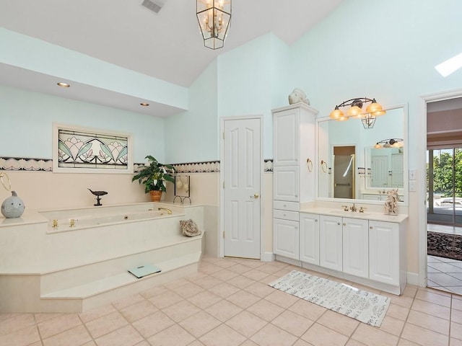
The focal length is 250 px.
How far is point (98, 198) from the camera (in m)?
4.014
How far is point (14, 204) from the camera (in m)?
2.611
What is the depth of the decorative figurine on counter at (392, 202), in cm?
295.5
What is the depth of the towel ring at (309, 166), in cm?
359.8
